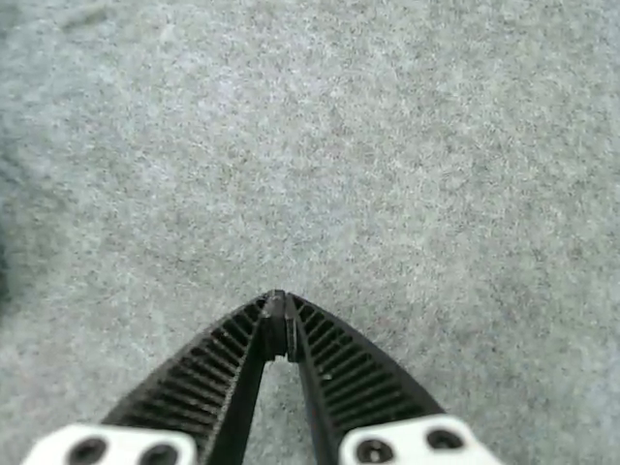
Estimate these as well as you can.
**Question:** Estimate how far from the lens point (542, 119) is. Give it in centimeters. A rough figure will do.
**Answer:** about 19 cm

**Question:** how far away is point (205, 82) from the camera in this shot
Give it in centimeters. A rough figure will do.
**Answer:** about 17 cm

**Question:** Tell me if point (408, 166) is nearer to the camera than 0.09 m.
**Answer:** nope

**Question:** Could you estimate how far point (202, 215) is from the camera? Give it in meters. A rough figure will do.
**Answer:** about 0.16 m

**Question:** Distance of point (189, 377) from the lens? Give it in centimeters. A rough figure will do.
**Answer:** about 9 cm

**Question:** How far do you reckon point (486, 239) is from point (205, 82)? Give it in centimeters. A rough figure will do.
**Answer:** about 13 cm

